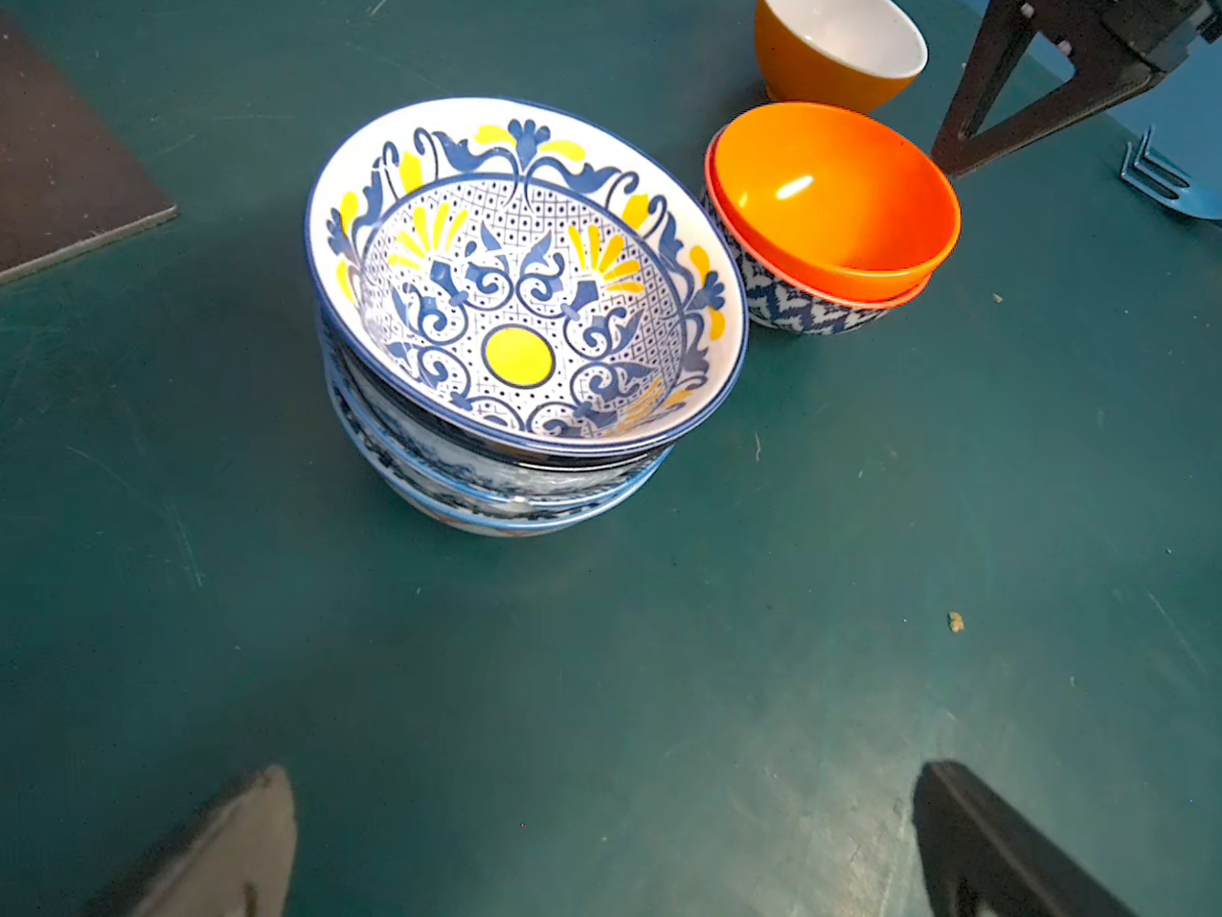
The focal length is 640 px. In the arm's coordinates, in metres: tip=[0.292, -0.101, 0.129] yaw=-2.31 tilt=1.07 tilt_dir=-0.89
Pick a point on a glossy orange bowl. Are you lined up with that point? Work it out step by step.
Glossy orange bowl: pixel (831, 195)
Going straight down, the gripper lands at: (508, 812)
Error right in the image ≈ 0.136 m
Error up in the image ≈ 0.243 m
Image right, in the arm's axes = (cos(yaw), sin(yaw)) = (cos(-2.31), sin(-2.31)) = (-0.674, -0.739)
Image up, in the arm's axes = (-sin(yaw), cos(yaw)) = (0.739, -0.674)
Move = error right × image right + error up × image up = 0.136 × (-0.674, -0.739) + 0.243 × (0.739, -0.674) = (0.088, -0.264) m
Goal = tip + move = (0.292, -0.101) + (0.088, -0.264) = (0.380, -0.365) m
Distance to move = √(0.088² + (-0.264)²) = 0.278 m
Lined up (within 0.02 m)? 0.278 ≥ 0.02, so no
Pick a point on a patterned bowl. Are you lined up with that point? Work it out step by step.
Patterned bowl: pixel (525, 275)
Going straight down, the gripper lands at: (508, 812)
Error right in the image ≈ -0.013 m, after correcting for the viewing angle (in raw pixels, the point is right of the landing spot)
Error up in the image ≈ 0.143 m
Image right, in the arm's axes = (cos(yaw), sin(yaw)) = (cos(-2.31), sin(-2.31)) = (-0.674, -0.739)
Image up, in the arm's axes = (-sin(yaw), cos(yaw)) = (0.739, -0.674)
Move = error right × image right + error up × image up = -0.013 × (-0.674, -0.739) + 0.143 × (0.739, -0.674) = (0.114, -0.087) m
Goal = tip + move = (0.292, -0.101) + (0.114, -0.087) = (0.406, -0.188) m
Distance to move = √(0.114² + (-0.087)²) = 0.143 m
Lined up (within 0.02 m)? 0.143 ≥ 0.02, so no
